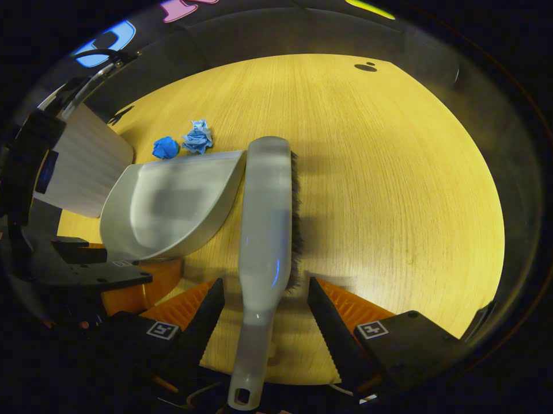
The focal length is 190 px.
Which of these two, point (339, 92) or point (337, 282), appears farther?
point (339, 92)

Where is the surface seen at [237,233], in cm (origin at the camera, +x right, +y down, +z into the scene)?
(-3.6, 2.7, 16.5)

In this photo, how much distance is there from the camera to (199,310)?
0.281 ft

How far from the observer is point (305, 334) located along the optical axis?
0.12 m

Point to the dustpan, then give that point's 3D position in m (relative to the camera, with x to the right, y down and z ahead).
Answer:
[169, 207], at (-0.121, 0.000, 0.185)

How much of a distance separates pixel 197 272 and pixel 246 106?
263mm

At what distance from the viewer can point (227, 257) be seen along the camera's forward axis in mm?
158

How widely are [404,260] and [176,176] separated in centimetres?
26.5

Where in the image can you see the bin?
[82, 167]

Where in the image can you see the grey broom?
(266,218)

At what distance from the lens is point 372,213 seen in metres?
0.15

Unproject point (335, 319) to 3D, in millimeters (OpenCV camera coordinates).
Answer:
(34, 70, 80)

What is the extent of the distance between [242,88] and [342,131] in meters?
0.21

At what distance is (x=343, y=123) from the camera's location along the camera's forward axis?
200mm

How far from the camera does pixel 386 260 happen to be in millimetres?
138

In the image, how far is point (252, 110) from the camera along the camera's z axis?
23.4 cm

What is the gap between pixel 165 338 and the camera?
0.05 metres

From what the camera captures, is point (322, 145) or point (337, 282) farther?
point (322, 145)

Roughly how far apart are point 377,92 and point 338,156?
20.1cm
